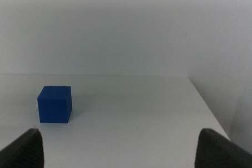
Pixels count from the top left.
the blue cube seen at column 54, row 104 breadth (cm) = 6.1
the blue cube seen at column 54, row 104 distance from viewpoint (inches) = 17.3
